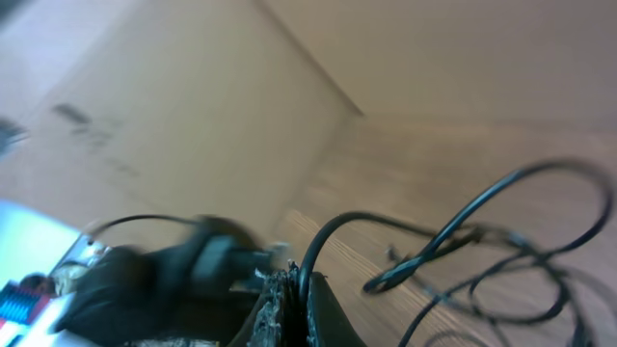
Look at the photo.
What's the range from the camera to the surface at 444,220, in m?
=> 0.588 m
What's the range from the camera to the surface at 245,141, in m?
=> 0.948 m
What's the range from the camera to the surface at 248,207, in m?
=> 0.986 m
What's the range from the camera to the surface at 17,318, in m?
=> 2.475 m
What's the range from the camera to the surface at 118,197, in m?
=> 0.822 m
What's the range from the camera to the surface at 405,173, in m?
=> 0.740 m
